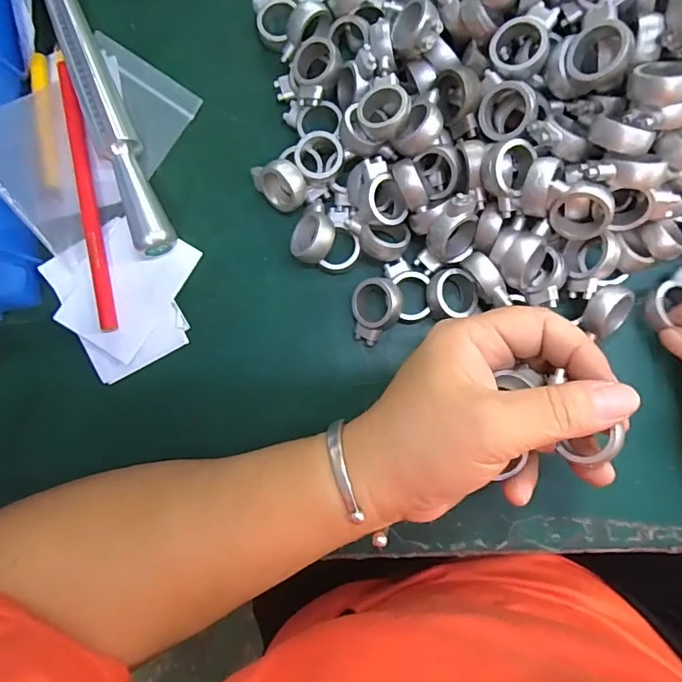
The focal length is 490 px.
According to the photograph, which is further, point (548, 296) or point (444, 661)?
point (548, 296)

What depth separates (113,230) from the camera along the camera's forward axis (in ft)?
0.905

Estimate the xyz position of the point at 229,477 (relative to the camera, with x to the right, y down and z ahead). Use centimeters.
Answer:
(-4.7, 5.7, 20.6)

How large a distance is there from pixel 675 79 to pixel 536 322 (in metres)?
0.115

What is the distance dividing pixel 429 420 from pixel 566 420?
48 mm

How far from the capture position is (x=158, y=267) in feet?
0.900

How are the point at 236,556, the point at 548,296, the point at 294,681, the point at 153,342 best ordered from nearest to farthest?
the point at 294,681, the point at 236,556, the point at 548,296, the point at 153,342

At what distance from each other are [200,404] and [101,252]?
100 mm

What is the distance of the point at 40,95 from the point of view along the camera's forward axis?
27.9 cm

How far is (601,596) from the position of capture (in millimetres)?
320

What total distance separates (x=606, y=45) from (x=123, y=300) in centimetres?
26.9

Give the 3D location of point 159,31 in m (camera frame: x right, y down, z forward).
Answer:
(-0.105, -0.179, 0.285)

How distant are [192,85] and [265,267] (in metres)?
0.114

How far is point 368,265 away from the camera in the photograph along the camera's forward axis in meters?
0.268

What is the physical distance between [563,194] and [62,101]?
27.8cm

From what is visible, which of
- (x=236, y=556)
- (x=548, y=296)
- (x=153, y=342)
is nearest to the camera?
(x=236, y=556)

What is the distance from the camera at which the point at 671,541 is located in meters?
0.242

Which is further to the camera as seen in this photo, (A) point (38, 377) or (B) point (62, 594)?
(A) point (38, 377)

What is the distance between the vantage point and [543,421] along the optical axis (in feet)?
0.582

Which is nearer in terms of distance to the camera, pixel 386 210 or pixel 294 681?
pixel 294 681

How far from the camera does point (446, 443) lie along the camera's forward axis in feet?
0.581

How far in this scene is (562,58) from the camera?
22.4 centimetres

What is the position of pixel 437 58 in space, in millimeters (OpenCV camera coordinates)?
(48, -140, 244)
